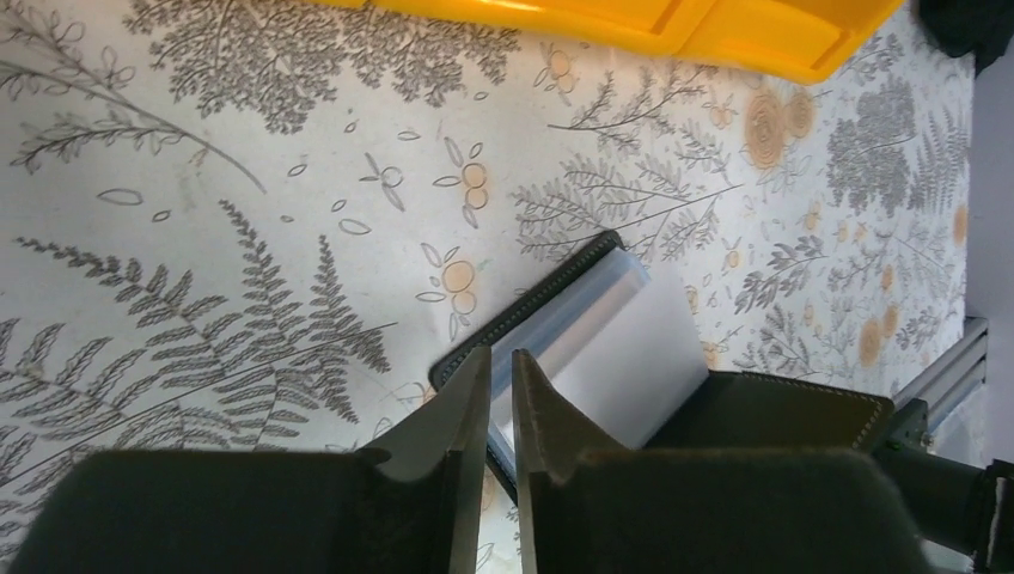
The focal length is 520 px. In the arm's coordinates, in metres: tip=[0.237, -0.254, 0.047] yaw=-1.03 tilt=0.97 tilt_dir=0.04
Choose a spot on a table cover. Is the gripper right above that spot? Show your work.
Table cover: pixel (239, 178)
Where the gripper would land: (434, 338)
Offset right in the picture ≈ -0.062 m
Offset up in the picture ≈ 0.051 m
Picture right, in the arm's axes = (cos(yaw), sin(yaw)) = (cos(-1.03), sin(-1.03)) = (0.515, -0.857)
Picture up, in the arm's axes = (-sin(yaw), cos(yaw)) = (0.857, 0.515)
Move = offset right × picture right + offset up × picture up = -0.062 × (0.515, -0.857) + 0.051 × (0.857, 0.515) = (0.012, 0.079) m
Target = tip + move = (0.237, -0.254) + (0.012, 0.079) = (0.249, -0.175) m
Distance to move = √(0.012² + 0.079²) = 0.080 m
Lined up (within 0.02 m)? 0.080 ≥ 0.02, so no
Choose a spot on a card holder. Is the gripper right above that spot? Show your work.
Card holder: pixel (525, 309)
Where the gripper would land: (434, 338)
Offset right in the picture ≈ 0.038 m
Offset up in the picture ≈ 0.010 m
Picture right, in the arm's axes = (cos(yaw), sin(yaw)) = (cos(-1.03), sin(-1.03)) = (0.515, -0.857)
Picture up, in the arm's axes = (-sin(yaw), cos(yaw)) = (0.857, 0.515)
Move = offset right × picture right + offset up × picture up = 0.038 × (0.515, -0.857) + 0.010 × (0.857, 0.515) = (0.028, -0.027) m
Target = tip + move = (0.237, -0.254) + (0.028, -0.027) = (0.265, -0.281) m
Distance to move = √(0.028² + (-0.027)²) = 0.039 m
Lined up (within 0.02 m)? 0.039 ≥ 0.02, so no
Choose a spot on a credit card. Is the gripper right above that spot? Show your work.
Credit card: pixel (628, 359)
Where the gripper would land: (434, 338)
Offset right in the picture ≈ 0.080 m
Offset up in the picture ≈ -0.013 m
Picture right, in the arm's axes = (cos(yaw), sin(yaw)) = (cos(-1.03), sin(-1.03)) = (0.515, -0.857)
Picture up, in the arm's axes = (-sin(yaw), cos(yaw)) = (0.857, 0.515)
Move = offset right × picture right + offset up × picture up = 0.080 × (0.515, -0.857) + (-0.013) × (0.857, 0.515) = (0.030, -0.075) m
Target = tip + move = (0.237, -0.254) + (0.030, -0.075) = (0.267, -0.329) m
Distance to move = √(0.030² + (-0.075)²) = 0.081 m
Lined up (within 0.02 m)? 0.081 ≥ 0.02, so no
